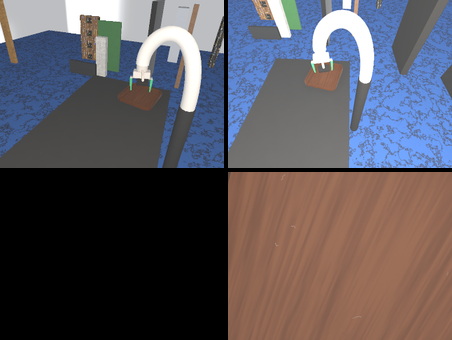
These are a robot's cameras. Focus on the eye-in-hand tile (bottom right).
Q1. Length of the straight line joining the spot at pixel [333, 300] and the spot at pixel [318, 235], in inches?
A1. About 1.7 inches, straight-line.

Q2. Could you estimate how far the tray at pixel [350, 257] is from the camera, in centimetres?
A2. Its depth is about 12.7 centimetres.

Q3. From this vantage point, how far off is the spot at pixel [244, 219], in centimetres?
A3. That's 12.8 centimetres.

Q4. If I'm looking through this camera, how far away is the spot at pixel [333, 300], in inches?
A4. Approximately 5.4 inches.

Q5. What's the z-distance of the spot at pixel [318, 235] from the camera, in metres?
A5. 0.126 metres or so.

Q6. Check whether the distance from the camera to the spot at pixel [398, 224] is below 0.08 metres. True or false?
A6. false

